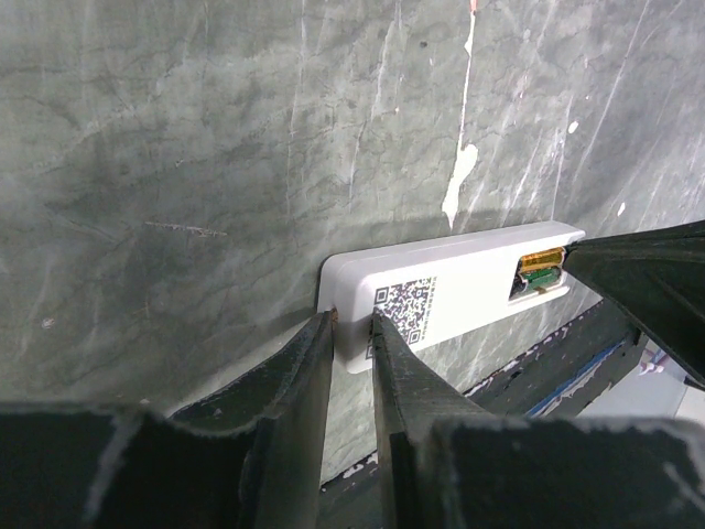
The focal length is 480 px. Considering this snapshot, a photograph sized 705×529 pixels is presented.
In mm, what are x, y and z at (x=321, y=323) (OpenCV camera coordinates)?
(-9, 16, 131)

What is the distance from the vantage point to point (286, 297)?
15.2cm

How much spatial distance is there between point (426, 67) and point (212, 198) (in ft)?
0.268

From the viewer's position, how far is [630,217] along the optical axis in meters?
0.317

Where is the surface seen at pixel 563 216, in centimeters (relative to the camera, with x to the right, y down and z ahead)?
(11.4, -2.6, 25.2)

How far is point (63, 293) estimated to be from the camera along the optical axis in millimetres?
110

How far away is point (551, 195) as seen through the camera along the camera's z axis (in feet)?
0.771

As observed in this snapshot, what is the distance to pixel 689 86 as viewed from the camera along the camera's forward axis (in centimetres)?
29.9

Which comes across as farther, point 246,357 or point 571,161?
point 571,161

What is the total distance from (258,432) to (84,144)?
75mm

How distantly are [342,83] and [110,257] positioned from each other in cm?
7.6

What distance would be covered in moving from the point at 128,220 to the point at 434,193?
107 mm

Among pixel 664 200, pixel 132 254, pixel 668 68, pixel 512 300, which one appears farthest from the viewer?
pixel 664 200

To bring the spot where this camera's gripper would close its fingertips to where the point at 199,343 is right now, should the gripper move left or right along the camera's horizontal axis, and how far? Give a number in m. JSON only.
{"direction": "left", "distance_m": 0.043}

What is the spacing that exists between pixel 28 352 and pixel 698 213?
513 mm

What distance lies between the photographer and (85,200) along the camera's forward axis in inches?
4.16

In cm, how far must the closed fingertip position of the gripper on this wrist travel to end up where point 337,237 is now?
2.8

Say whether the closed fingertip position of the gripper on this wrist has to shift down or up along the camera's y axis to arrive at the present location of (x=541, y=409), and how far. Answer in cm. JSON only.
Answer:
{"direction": "down", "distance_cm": 8.4}

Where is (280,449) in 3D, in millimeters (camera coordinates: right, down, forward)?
(-11, 27, 70)

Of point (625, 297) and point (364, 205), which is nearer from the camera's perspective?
point (364, 205)

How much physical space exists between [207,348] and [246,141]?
61 millimetres

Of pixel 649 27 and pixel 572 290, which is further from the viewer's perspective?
pixel 572 290

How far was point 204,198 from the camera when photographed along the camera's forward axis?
0.123m

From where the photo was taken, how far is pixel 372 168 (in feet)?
0.507

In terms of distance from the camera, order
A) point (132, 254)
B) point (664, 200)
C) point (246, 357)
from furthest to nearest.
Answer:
point (664, 200) → point (246, 357) → point (132, 254)

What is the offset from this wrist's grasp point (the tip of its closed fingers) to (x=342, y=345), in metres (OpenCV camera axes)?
(-0.003, 0.007, 0.003)

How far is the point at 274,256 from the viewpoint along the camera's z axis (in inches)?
5.64
